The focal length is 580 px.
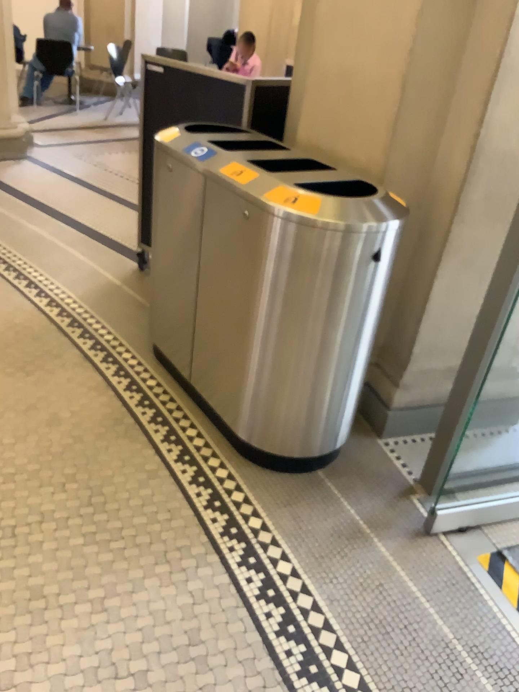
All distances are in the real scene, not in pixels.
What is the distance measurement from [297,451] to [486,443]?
0.90 m

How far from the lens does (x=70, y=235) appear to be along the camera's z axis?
12.7ft

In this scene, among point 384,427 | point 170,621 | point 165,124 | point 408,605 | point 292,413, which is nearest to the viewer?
point 170,621

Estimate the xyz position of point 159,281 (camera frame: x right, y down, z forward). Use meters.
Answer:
(-0.42, -0.26, 2.40)

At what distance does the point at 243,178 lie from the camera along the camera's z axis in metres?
1.89

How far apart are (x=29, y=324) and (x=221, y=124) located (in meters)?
1.34

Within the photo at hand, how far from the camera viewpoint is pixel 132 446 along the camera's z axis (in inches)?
86.8

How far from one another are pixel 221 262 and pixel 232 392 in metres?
0.47

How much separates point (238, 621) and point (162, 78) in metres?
2.46

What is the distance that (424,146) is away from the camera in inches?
82.5

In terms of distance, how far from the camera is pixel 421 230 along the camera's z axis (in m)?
2.21

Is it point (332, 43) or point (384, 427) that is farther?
point (384, 427)

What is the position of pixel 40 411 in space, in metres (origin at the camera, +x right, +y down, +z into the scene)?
(-0.87, 0.27, 2.31)

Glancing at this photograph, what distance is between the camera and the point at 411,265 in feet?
7.51

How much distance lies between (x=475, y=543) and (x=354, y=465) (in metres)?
0.51

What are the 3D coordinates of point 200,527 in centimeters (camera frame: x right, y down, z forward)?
(-20, 60, 191)

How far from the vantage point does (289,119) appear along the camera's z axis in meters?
2.49

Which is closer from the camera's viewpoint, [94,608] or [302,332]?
[94,608]

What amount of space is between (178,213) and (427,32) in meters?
1.05

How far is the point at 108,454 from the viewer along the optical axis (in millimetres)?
2152

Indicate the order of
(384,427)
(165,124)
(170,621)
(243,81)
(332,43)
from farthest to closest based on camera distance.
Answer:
(165,124) > (243,81) > (384,427) > (332,43) > (170,621)

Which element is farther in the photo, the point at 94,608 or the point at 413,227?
the point at 413,227

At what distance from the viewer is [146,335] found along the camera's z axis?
9.50ft
